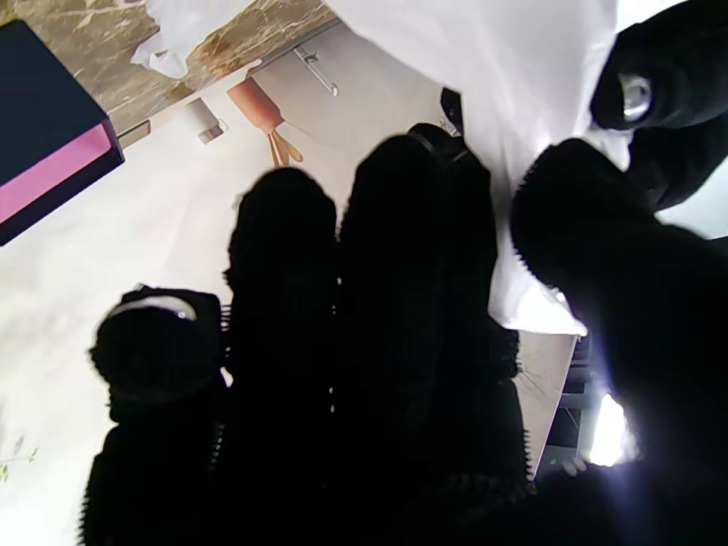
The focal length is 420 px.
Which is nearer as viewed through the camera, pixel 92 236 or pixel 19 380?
pixel 19 380

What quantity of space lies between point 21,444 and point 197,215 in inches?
15.05

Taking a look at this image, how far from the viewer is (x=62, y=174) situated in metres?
0.363

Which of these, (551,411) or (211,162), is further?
(551,411)

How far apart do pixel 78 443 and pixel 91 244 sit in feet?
0.878

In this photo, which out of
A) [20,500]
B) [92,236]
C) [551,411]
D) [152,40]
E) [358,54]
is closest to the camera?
[152,40]

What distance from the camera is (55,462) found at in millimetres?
527

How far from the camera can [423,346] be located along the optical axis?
81 mm

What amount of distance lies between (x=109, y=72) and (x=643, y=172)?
0.446m

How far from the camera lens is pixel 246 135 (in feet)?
2.484

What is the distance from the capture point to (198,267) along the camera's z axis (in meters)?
0.672

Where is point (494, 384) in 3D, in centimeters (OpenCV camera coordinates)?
(3.0, 2.5, 9.4)

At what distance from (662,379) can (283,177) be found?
7.4 centimetres

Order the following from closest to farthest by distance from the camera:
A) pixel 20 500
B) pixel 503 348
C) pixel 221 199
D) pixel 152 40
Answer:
pixel 503 348
pixel 152 40
pixel 20 500
pixel 221 199

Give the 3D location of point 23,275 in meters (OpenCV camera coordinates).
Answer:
(-0.439, 0.003, 0.536)

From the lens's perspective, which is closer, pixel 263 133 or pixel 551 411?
pixel 263 133

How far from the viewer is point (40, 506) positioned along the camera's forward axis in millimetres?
510

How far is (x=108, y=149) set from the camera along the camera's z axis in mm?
371

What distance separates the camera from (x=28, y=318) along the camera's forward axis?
1.745 feet

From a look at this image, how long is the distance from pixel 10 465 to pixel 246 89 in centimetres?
66.1

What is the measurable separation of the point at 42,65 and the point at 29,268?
385 millimetres

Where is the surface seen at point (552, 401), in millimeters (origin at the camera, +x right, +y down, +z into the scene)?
(513, 349, 1118)

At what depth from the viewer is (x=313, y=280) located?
0.275 feet
